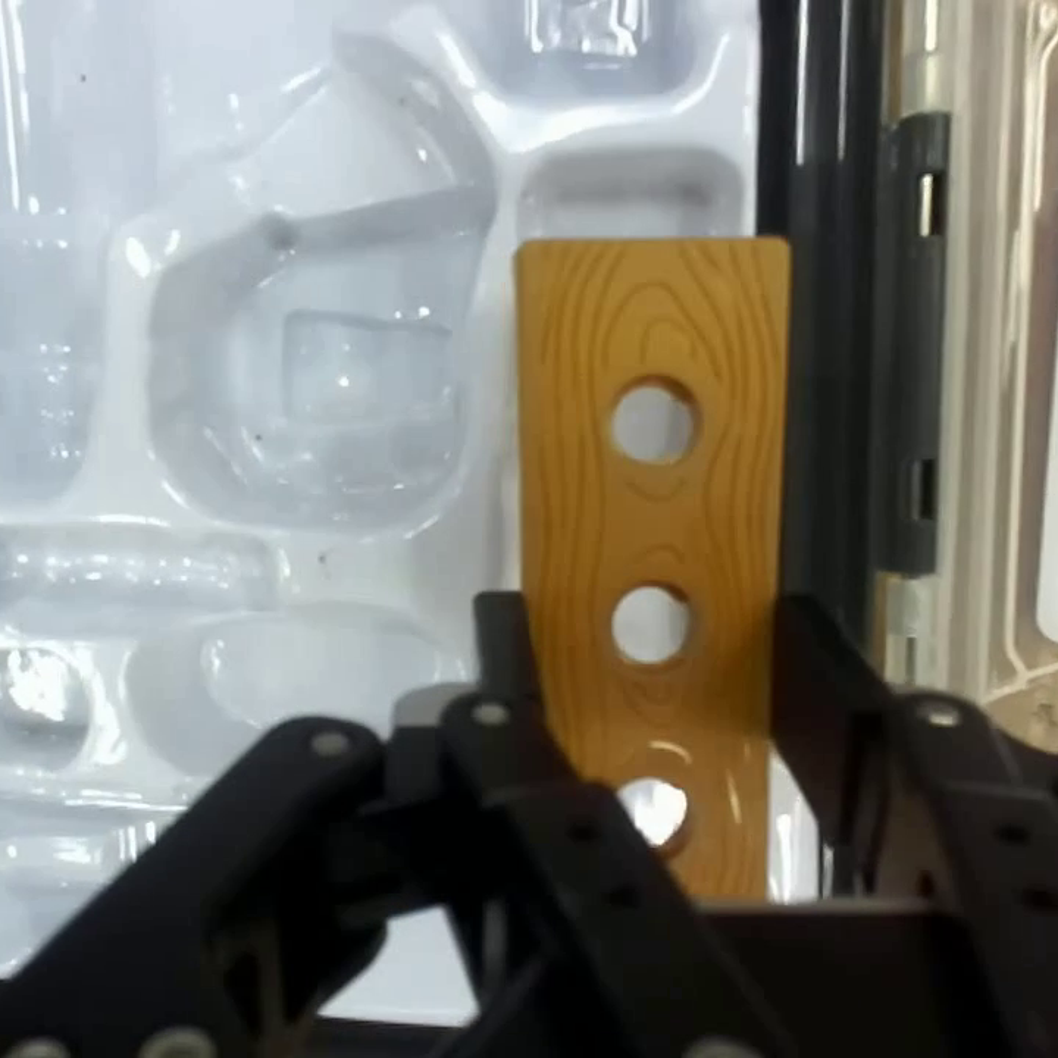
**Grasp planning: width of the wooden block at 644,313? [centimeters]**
Probably around 3.8 centimeters.

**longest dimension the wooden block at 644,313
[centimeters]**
My estimate is 8.1 centimeters.

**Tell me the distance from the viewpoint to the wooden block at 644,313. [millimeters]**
It's roughly 156 millimeters from the lens.

